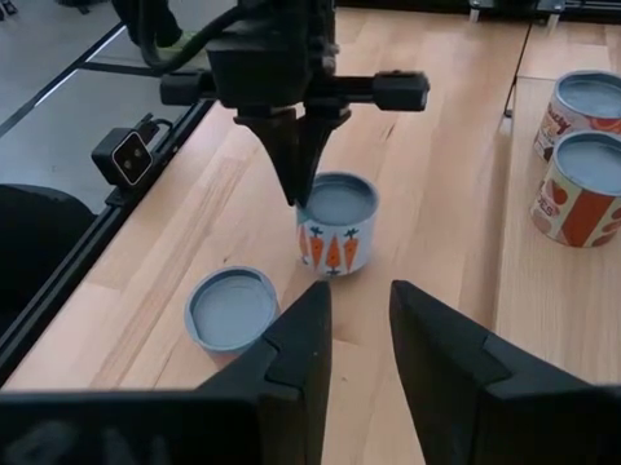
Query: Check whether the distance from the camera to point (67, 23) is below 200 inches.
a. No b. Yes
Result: b. Yes
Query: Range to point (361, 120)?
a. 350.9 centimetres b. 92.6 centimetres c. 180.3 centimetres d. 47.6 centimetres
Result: d. 47.6 centimetres
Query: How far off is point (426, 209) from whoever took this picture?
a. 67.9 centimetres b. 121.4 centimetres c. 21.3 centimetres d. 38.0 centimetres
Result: d. 38.0 centimetres
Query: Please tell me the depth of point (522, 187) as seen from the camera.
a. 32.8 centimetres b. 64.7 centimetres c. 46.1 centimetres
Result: a. 32.8 centimetres
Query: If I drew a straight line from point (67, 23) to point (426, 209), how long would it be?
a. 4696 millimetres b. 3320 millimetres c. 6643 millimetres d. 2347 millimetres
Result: b. 3320 millimetres
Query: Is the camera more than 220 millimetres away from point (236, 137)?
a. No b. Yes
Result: b. Yes
